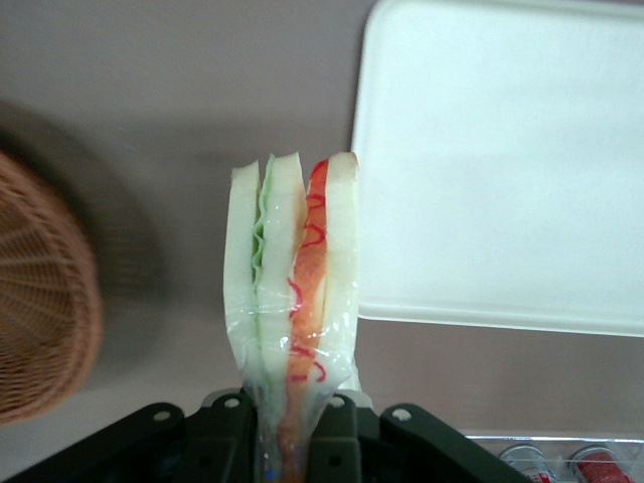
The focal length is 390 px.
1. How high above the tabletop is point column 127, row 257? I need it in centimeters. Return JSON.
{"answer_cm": 0.0}
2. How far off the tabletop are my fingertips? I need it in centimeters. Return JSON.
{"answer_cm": 19.2}
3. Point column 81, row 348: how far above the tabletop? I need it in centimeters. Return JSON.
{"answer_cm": 5.2}
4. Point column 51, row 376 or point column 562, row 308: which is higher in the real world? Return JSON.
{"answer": "point column 51, row 376"}
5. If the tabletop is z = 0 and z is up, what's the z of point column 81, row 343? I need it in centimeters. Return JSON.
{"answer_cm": 5.3}
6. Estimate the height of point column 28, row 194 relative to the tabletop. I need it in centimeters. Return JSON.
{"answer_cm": 5.8}
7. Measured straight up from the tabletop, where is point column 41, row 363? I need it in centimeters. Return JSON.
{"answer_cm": 1.8}
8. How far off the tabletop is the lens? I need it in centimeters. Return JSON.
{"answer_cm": 32.3}
